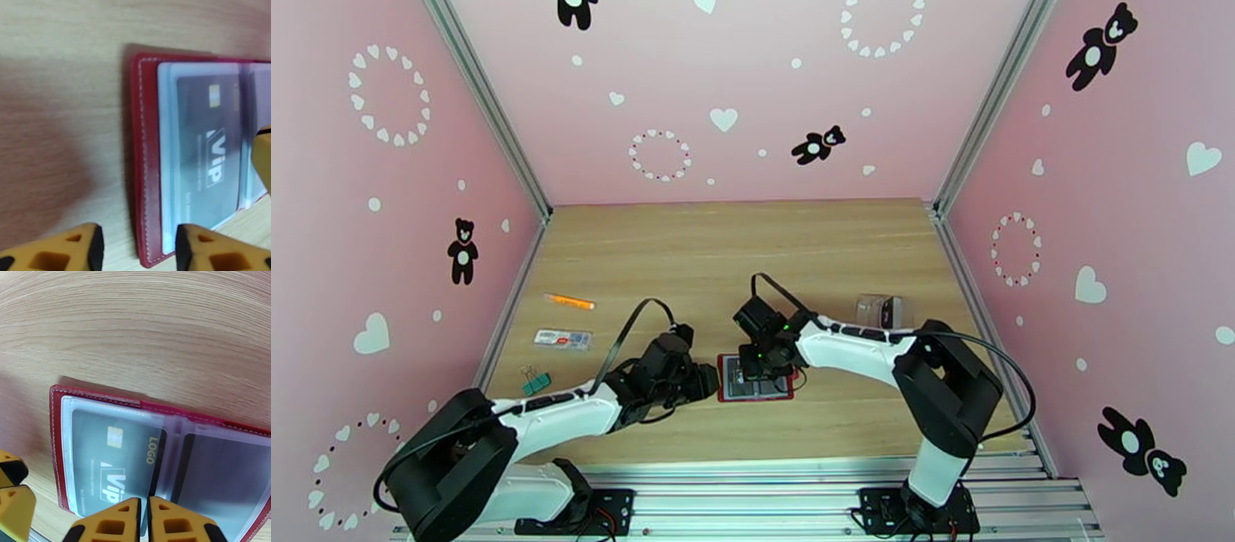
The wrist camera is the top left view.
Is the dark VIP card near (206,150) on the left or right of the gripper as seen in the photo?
Right.
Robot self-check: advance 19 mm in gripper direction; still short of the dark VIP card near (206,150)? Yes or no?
Yes.
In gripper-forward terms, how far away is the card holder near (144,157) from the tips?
3.1 cm.
